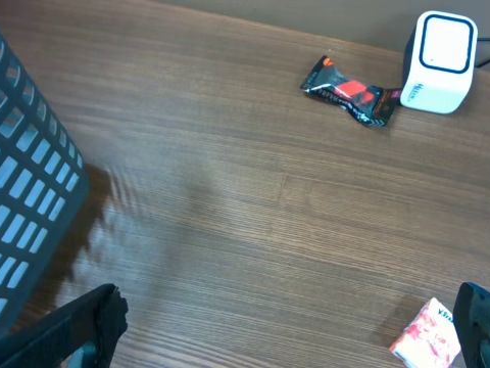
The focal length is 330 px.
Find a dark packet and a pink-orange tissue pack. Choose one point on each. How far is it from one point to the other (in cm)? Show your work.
Dark packet: pixel (369, 101), depth: about 50.1 cm
Pink-orange tissue pack: pixel (426, 347), depth: about 33.8 cm
Gap in the image plane: about 29.3 cm
Depth gap = 50.1 - 33.8 = 16.3 cm
Straight-line distance = sqrt(gap in the image plane^2 + depth gap^2) = sqrt(29.3^2 + 16.3^2) = 33.5 cm
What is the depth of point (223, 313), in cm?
37.0
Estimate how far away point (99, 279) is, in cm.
37.7
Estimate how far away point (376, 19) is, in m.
0.545
